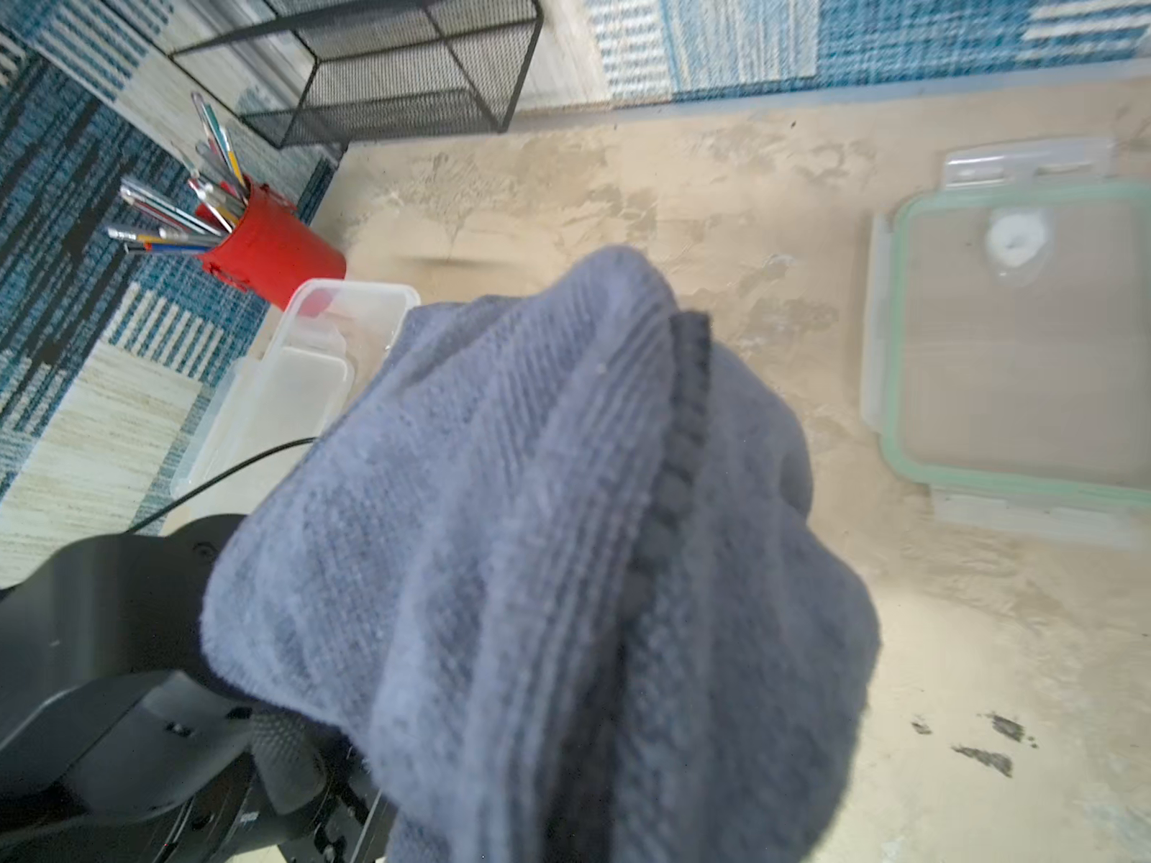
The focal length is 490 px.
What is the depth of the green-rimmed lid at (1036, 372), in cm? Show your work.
True span: about 20.2 cm
Edges: (1031, 183), (1041, 499)
Span in the image = sqrt((1041 - 1031)^2 + (499 - 183)^2) = 316 px
Depth = focal length * true span / span in the image = 490 * 20.2 / 316 = 31.3 cm
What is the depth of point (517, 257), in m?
0.483
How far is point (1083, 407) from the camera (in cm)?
27.7
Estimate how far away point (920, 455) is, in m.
0.299
